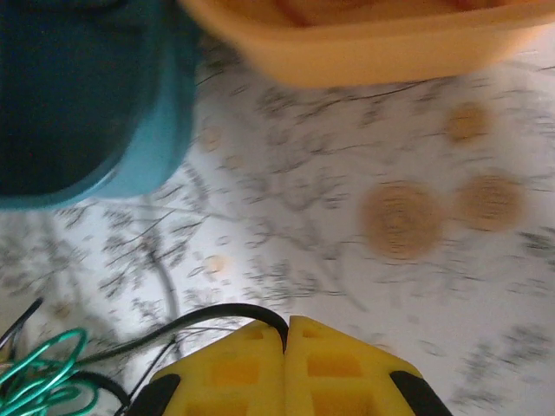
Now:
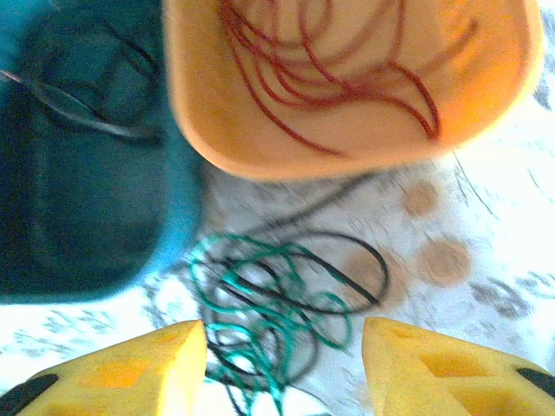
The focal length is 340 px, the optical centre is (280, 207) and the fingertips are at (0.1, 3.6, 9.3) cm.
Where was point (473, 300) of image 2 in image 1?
[523, 252]
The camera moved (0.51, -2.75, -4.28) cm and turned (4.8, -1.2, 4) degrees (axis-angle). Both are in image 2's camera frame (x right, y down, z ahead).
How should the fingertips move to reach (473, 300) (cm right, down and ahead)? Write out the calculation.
Same point in image 1: (523, 252)
Lens distortion: small
Without the rotation = (523, 252) rotated by (-4.8, 1.2, -4) degrees = (541, 264)
Parallax in x = 541 − 473 = 68 px
Pixels from centre = 541 − 280 = 261 px
Depth = (focal length × move right − pixels from centre × move ahead) ÷ parallax = (340 × 0.51 − 261 × (-4.28)) ÷ 68 = (173.4 − (-1117.08)) ÷ 68 = 1290.48 ÷ 68 = 19.0 cm
Right of the camera ≈ 11.0 cm
Down from the camera ≈ 5.2 cm
Offset = (right, down, depth) − fingertips = (11.0, 5.2, 19.0) − (0.1, 3.6, 9.3) = (10.9, 1.6, 9.7) cm
Between the fingers? no
